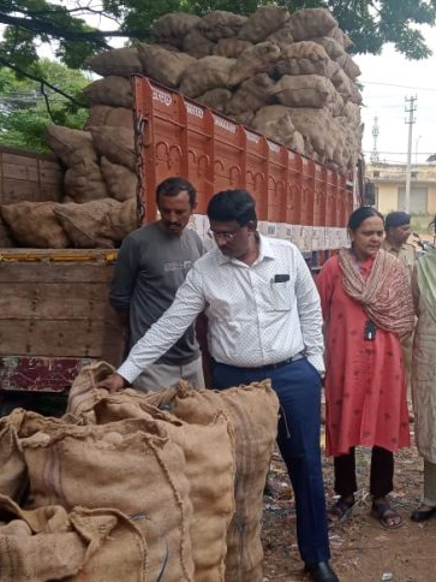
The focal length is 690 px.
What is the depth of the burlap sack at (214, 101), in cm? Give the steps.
Edges: (196, 98), (224, 112)
Actual size ≈ 30.3 cm
Size in the image = √((224 − 196)² + (112 − 98)²) = 31 px
Depth = focal length × actual size ÷ size in the image = 690 × 30.3 ÷ 31 = 674.4 cm
